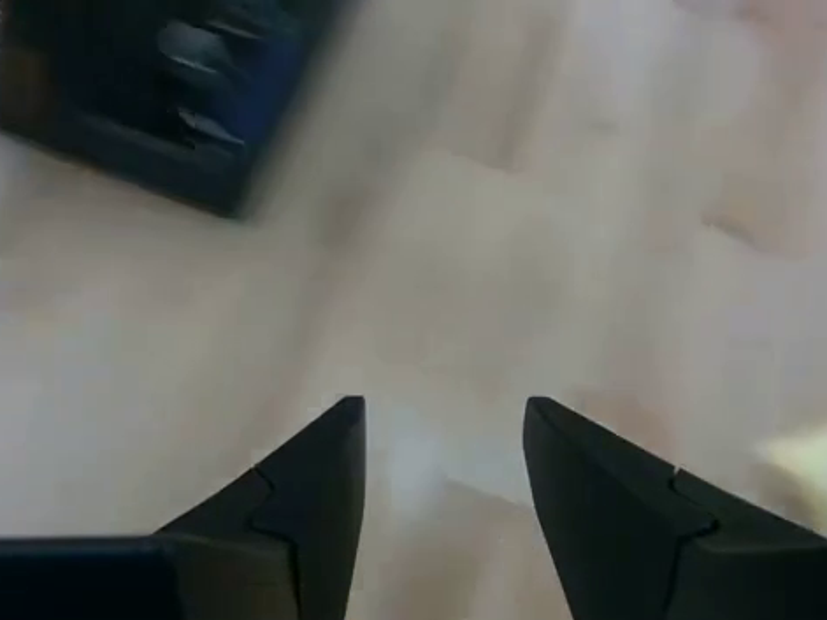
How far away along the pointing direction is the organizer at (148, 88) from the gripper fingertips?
13.8 centimetres ahead.
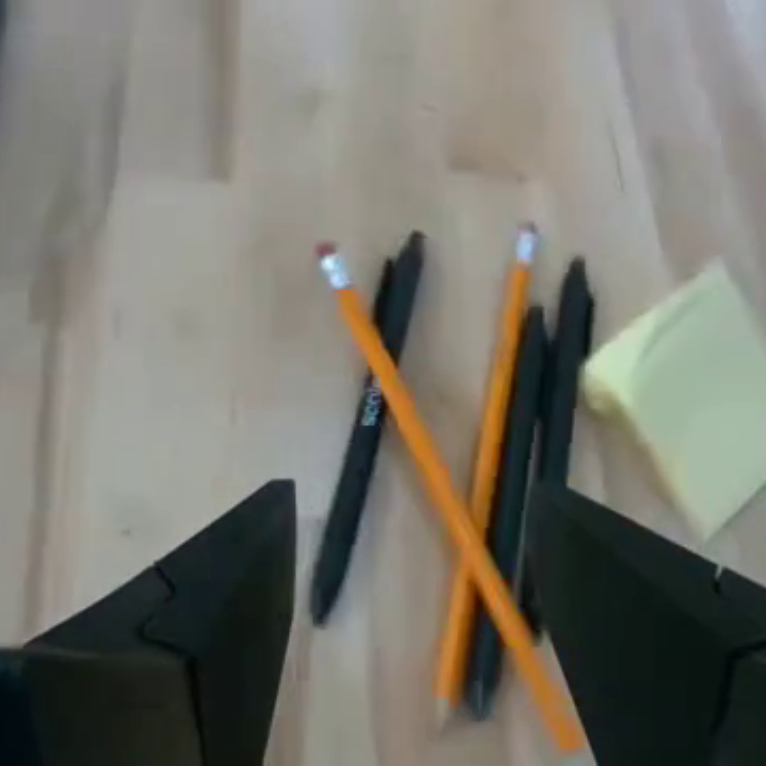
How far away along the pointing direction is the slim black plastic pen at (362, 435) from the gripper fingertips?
12.2 centimetres ahead.
